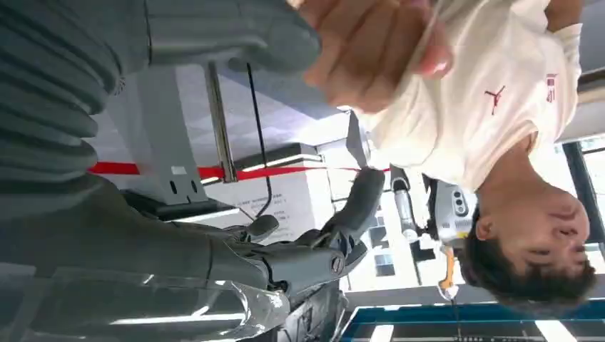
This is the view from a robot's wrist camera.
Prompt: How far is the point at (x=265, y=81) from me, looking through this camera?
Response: 260.6 centimetres

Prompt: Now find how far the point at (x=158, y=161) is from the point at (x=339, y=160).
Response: 501.2 centimetres

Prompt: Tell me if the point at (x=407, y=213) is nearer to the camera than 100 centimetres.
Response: No

